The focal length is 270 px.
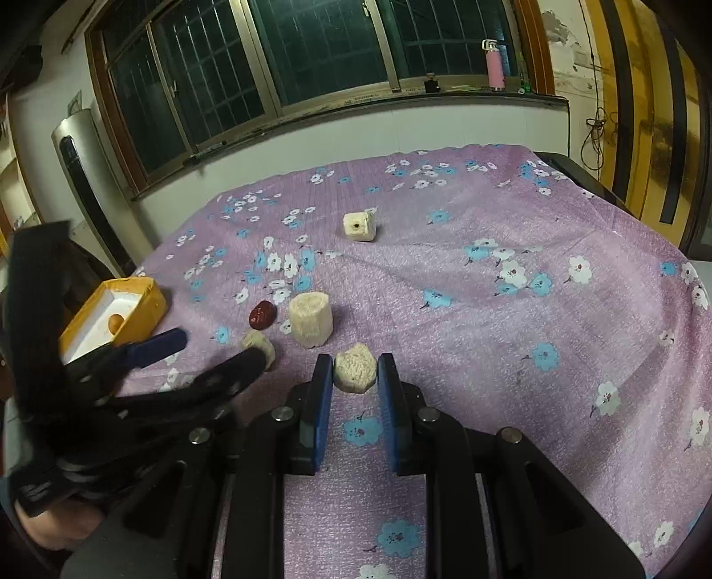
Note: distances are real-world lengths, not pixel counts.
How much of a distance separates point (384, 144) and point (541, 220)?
3.286 feet

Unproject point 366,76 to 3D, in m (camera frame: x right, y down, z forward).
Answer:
(0.063, -0.979, 0.948)

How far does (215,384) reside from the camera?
0.103m

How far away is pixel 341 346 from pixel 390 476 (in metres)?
0.099

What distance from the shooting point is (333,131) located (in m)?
1.047

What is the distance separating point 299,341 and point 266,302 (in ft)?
0.192

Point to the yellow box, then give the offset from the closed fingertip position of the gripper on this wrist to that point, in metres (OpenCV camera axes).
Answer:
[146,307], offset (-0.252, -0.019, 0.135)

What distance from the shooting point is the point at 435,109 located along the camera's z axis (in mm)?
886

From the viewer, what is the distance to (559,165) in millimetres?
345

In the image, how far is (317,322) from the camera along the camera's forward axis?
18.6cm

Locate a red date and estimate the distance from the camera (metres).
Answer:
(262, 315), 0.225 metres

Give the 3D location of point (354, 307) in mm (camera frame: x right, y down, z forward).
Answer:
(1, 11, 219)

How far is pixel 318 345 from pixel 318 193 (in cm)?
33.1

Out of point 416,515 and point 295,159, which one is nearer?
point 416,515

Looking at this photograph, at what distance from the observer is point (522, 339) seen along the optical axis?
158 mm

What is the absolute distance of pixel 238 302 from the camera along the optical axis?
26.5cm

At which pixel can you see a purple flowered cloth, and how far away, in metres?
(445, 290), 0.204 metres

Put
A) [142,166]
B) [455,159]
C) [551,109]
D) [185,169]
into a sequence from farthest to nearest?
[142,166], [185,169], [551,109], [455,159]

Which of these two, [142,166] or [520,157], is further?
[142,166]

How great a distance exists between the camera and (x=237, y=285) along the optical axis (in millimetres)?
288
